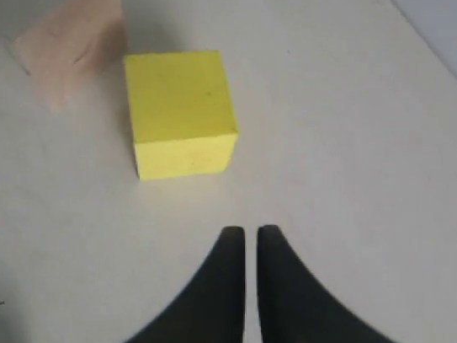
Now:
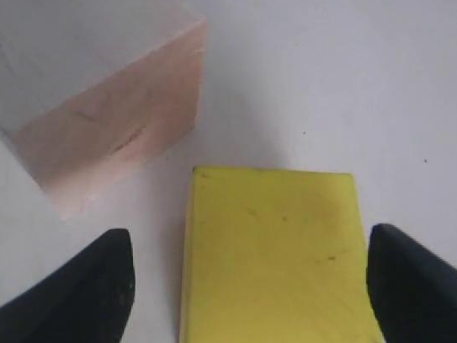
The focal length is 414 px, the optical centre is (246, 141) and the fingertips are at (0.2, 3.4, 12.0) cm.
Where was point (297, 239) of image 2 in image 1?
[187, 85]
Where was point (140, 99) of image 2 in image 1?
[83, 23]
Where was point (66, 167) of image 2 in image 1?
[47, 69]
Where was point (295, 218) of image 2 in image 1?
[185, 75]
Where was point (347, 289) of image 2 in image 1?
[216, 106]
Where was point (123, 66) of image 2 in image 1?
out of view
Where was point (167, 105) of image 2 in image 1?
[103, 29]
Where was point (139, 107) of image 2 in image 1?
[84, 29]
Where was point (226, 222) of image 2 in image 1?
[145, 79]
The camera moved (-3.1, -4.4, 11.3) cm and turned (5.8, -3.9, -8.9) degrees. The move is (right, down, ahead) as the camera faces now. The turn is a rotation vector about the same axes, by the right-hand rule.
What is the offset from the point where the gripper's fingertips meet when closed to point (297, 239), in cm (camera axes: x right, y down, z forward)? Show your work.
Match in image 1: (187, 85)
Lens distortion: small
Without the rotation = (187, 85) rotated by (-5.8, 3.9, 8.9) degrees = (222, 121)
Shift in y = 121 - 239 = -118 px
Pixels from centre = 121 - 141 = -20 px
Depth = (focal length · move down - pixels from centre · move ahead) / shift = (414 · (-4.4) - (-20) · 11.3) / (-118) = (-1821.6 - (-226)) / (-118) = -1595.6 / (-118) = 13.5 cm
Right of the camera = (x - centre x) · depth / focal length = (297 - 246) · 13.5 / 414 = 1.7 cm
Down from the camera = (y - centre y) · depth / focal length = (239 - 141) · 13.5 / 414 = 3.2 cm
Offset = (right, down, depth) - fingertips = (1.7, 3.2, 13.5) - (0.2, 3.4, 12.0) = (1.5, -0.2, 1.5) cm
If I closed now, would that point be between the fingertips? maybe
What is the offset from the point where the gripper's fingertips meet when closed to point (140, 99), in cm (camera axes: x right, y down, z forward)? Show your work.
Match in image 1: (83, 23)
Lens distortion: small
Without the rotation = (83, 23) rotated by (-5.8, 3.9, 8.9) degrees = (134, 49)
Shift in y = 49 - 99 = -50 px
Pixels from centre = 49 - 141 = -92 px
Depth = (focal length · move down - pixels from centre · move ahead) / shift = (414 · (-4.4) - (-92) · 11.3) / (-50) = (-1821.6 - (-1039.6)) / (-50) = -782 / (-50) = 15.6 cm
Right of the camera = (x - centre x) · depth / focal length = (140 - 246) · 15.6 / 414 = -4.0 cm
Down from the camera = (y - centre y) · depth / focal length = (99 - 141) · 15.6 / 414 = -1.6 cm
Offset = (right, down, depth) - fingertips = (-4.0, -1.6, 15.6) - (0.2, 3.4, 12.0) = (-4.2, -5.0, 3.6) cm
If I closed now, would that point be between the fingertips? no
